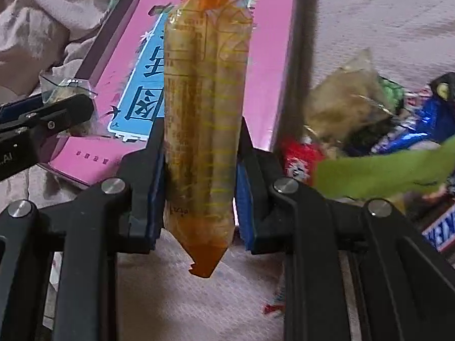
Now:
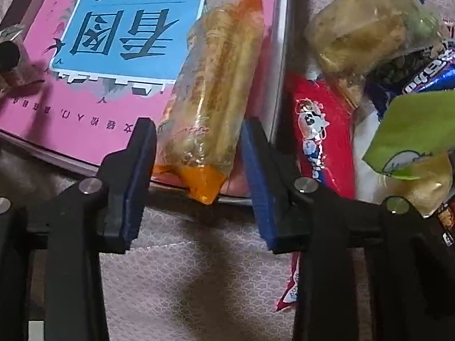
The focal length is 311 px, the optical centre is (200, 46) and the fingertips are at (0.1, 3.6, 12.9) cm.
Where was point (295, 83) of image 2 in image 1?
[288, 145]
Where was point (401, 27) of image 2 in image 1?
[363, 104]
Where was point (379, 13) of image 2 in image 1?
[346, 94]
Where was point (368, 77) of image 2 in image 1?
[344, 141]
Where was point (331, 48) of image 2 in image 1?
[314, 120]
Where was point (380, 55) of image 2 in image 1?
[350, 126]
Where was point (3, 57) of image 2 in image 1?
[72, 112]
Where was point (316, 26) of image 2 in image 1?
[306, 103]
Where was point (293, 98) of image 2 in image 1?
[285, 156]
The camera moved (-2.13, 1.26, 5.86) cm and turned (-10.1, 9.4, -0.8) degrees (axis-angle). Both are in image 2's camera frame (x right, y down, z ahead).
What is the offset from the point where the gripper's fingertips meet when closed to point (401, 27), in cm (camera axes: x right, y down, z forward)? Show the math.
Same point in image 1: (363, 104)
Lens distortion: too large to triangulate
Depth by eye ≈ 11.1 cm
Right of the camera ≈ 8.5 cm
Down from the camera ≈ -0.8 cm
From the fingertips = (right, down, depth) - fingertips = (8.5, -0.8, 11.1) - (0.1, 3.6, 12.9) = (8.4, -4.4, -1.8) cm
Would closing now pinch that exact spot? no
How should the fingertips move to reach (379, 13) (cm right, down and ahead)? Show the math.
Same point in image 1: (346, 94)
Lens distortion: significant, but it mostly cancels in the depth
Corrected for the turn = (346, 94) rotated by (10.1, -9.4, 0.8) degrees = (286, 39)
Parallax in x = 286 - 379 = -93 px
Pixels from centre = 286 - 200 = 86 px
Depth = (focal length * move right - pixels from centre * move ahead) / parallax = (311 * (-2.13) - 86 * 5.86) / (-93) = (-662.43 - 503.96) / (-93) = -1166.39 / (-93) = 12.5 cm
Right of the camera ≈ 8.1 cm
Down from the camera ≈ -1.5 cm
From the fingertips = (right, down, depth) - fingertips = (8.1, -1.5, 12.5) - (0.1, 3.6, 12.9) = (8.0, -5.1, -0.4) cm
Would closing now pinch that exact spot? no
